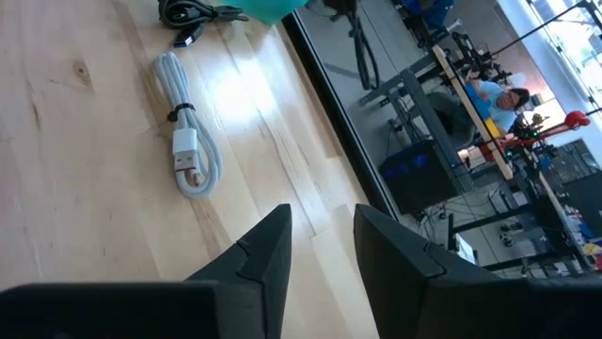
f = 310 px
end effector lateral offset to the white plug	Left 8.1cm.
the white plug forward offset from the gripper tips along the gripper's axis	8.3cm.
